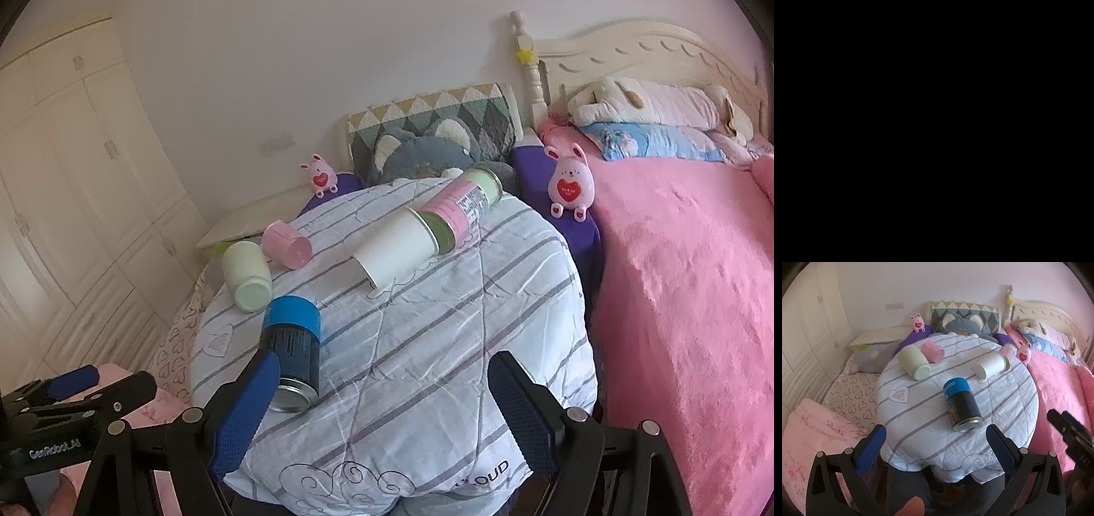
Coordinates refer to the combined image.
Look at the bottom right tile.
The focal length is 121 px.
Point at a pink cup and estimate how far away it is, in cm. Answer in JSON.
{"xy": [932, 351], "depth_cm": 37.8}
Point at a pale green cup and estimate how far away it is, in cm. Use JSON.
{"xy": [914, 364], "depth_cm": 32.5}
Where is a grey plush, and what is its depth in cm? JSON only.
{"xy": [963, 327], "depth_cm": 88.6}
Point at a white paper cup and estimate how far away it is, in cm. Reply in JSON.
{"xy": [992, 365], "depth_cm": 31.9}
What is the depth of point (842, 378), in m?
1.056
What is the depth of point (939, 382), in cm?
34.9
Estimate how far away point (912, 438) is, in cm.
25.0
